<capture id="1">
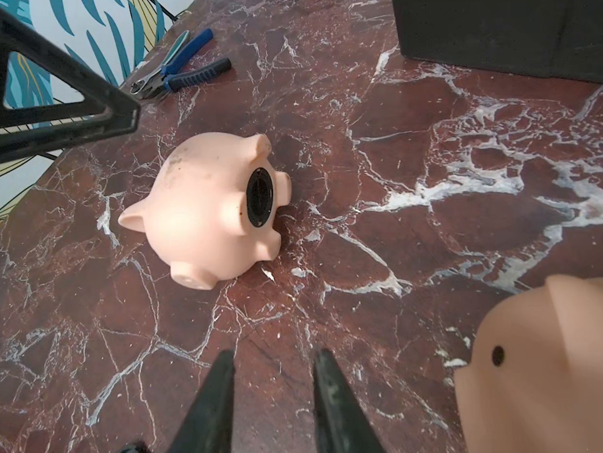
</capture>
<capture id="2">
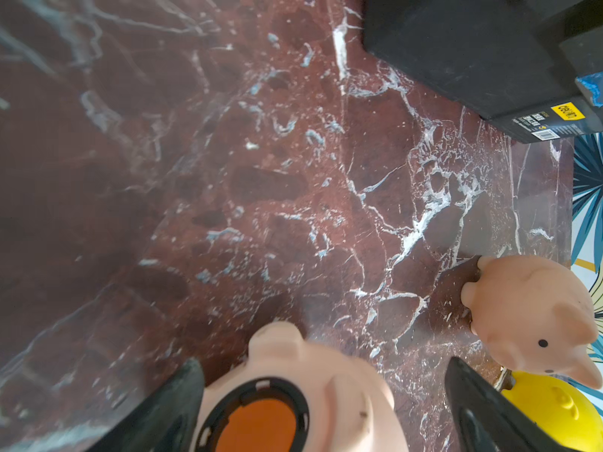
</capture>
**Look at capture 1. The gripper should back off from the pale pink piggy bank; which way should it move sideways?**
right

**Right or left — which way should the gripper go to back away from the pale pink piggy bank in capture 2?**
left

